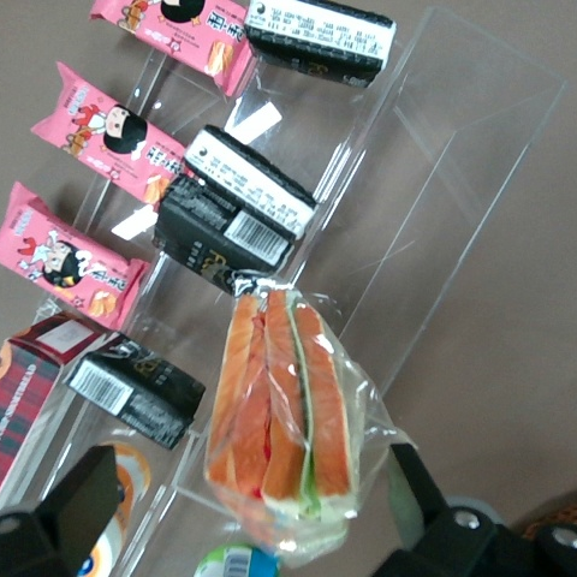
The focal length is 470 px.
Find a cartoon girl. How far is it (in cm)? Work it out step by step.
Position in the image: (124, 129)
Edge pixels: (84, 107), (142, 145)
Apparent size = √((142 − 84)² + (145 − 107)²) = 69 px
True size ≈ 4.6 cm
Distance from the camera = focal length × true size ÷ apparent size = 470 × 4.6 ÷ 69 = 31.3 cm
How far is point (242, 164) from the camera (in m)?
0.240
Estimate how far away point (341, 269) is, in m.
0.394
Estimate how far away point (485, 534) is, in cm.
9.0
